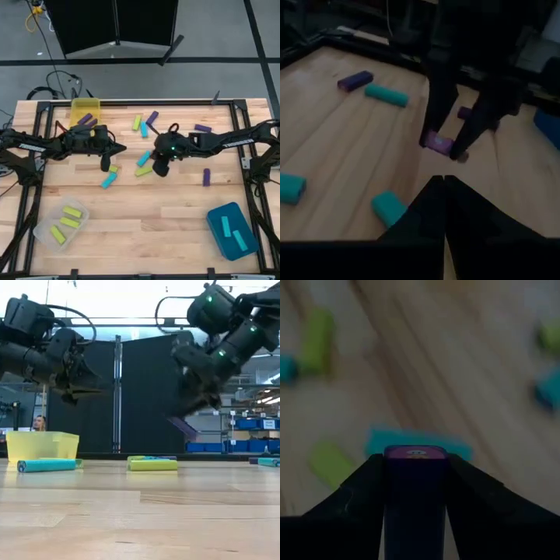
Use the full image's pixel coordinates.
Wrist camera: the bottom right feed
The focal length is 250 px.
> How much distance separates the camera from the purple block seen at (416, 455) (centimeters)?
Approx. 9.4 cm.
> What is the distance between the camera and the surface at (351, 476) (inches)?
Approx. 3.1 in.
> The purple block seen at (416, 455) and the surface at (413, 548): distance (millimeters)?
Approx. 37 mm.
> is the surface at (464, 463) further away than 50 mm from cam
Yes.
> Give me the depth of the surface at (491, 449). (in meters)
Approx. 0.195 m.
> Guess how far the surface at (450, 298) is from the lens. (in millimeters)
Approx. 264 mm.
